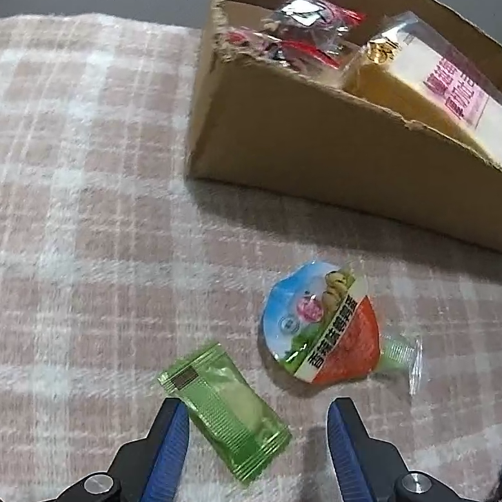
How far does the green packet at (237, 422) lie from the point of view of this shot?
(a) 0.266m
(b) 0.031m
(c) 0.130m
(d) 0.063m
c
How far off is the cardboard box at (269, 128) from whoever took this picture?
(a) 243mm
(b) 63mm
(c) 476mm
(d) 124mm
d
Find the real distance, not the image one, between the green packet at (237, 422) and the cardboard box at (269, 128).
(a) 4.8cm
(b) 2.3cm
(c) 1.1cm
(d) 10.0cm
d
